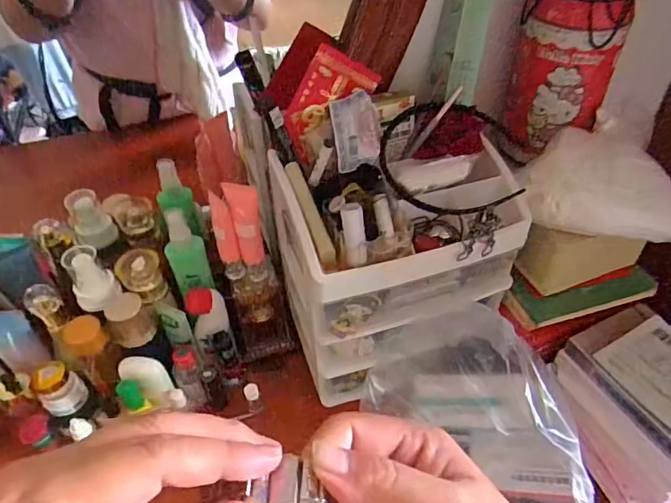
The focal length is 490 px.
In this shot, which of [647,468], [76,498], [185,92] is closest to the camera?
[76,498]

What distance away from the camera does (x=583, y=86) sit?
1.637ft

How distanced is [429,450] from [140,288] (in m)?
0.435

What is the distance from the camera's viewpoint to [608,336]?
558 mm

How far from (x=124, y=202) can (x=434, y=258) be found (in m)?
0.404

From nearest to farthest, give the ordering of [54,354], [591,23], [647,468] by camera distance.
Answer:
[591,23] < [647,468] < [54,354]

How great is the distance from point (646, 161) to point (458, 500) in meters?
0.427

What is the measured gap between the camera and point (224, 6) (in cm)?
90.4

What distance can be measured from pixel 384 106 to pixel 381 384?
0.298 m

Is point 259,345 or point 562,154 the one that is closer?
point 562,154

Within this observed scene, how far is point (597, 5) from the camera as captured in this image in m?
0.451

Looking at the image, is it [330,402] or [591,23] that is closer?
[591,23]

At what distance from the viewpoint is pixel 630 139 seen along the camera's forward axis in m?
0.494

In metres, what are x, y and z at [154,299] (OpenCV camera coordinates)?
(-0.208, 0.055, 0.574)

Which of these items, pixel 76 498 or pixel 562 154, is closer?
pixel 76 498

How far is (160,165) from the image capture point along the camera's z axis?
59.6 cm

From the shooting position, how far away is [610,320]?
0.561m

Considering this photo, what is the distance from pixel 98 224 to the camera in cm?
59.9

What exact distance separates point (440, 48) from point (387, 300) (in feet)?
0.902

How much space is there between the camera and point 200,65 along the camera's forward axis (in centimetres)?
88.4

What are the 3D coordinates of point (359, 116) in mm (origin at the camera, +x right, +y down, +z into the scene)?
(24, -135, 486)

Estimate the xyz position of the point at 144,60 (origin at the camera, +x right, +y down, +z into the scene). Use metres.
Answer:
(-0.352, -0.353, 0.921)

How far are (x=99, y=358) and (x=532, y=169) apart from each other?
505 mm
